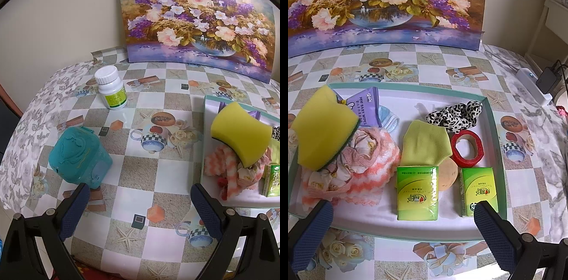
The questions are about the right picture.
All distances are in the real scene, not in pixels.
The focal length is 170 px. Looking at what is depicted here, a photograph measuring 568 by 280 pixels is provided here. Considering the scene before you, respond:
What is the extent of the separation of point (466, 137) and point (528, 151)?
13.4 cm

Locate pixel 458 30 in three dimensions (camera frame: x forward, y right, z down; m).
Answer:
(0.398, 0.097, -0.303)

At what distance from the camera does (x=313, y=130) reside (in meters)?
0.145

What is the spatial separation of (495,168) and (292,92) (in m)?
0.431

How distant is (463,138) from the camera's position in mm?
265

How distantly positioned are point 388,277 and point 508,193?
0.678 ft

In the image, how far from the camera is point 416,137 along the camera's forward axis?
222mm

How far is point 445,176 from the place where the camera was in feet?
0.698

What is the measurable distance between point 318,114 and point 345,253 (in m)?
0.173

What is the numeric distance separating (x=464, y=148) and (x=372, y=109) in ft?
0.480

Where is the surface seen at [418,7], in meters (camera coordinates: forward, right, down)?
(0.344, -0.008, -0.348)

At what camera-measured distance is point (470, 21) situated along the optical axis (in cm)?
37.9

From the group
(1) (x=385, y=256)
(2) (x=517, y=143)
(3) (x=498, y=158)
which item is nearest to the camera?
(1) (x=385, y=256)

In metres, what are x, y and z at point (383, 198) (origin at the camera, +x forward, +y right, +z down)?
(0.203, -0.056, 0.075)

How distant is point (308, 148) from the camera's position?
0.137m

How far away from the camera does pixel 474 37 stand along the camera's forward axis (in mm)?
413

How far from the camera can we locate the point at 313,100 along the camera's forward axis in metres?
0.170

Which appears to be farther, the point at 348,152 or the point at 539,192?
the point at 539,192

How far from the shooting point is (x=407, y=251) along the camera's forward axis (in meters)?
0.174

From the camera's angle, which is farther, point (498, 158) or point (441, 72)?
point (441, 72)

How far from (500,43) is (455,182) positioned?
1.778 feet

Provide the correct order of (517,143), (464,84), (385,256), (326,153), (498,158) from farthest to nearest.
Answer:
(464,84) → (517,143) → (498,158) → (385,256) → (326,153)

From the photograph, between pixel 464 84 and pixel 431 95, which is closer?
pixel 431 95
